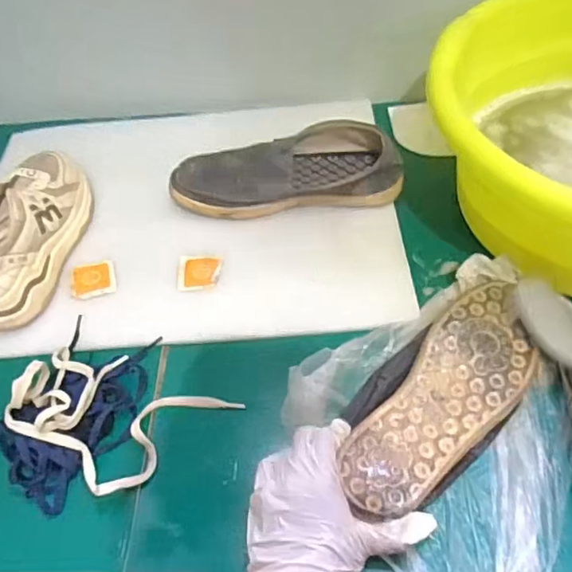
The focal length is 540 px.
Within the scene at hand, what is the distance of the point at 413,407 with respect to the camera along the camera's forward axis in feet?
1.528

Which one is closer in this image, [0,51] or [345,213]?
[345,213]

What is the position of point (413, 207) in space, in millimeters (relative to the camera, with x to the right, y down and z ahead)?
(153, -95, 655)

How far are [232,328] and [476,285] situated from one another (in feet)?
0.829

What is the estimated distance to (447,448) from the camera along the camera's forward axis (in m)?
0.447

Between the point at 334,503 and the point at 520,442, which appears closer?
the point at 334,503

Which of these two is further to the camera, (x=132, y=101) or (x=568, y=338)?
(x=132, y=101)

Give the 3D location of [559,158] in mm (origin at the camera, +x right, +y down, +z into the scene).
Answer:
(301, -141, 598)

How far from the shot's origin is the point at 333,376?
503mm

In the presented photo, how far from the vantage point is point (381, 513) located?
416 mm

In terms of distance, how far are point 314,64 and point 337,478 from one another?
0.619 meters

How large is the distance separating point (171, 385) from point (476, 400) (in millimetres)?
283

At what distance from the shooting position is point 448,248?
60.7cm

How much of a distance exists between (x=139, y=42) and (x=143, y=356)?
47.5cm

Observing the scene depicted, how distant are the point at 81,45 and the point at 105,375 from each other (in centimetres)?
50.1

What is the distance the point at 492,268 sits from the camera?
55.7 cm

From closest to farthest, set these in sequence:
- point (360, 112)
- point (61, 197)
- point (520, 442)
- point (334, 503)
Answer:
point (334, 503)
point (520, 442)
point (61, 197)
point (360, 112)

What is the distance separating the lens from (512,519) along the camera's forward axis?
1.413ft

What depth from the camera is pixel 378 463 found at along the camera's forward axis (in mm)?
435

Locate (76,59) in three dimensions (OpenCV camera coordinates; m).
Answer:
(-0.298, -0.322, 0.771)

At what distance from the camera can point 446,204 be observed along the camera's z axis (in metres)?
0.648

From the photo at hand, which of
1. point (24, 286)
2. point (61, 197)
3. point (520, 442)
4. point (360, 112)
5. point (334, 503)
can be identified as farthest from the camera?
point (360, 112)

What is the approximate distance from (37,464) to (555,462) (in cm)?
44.1
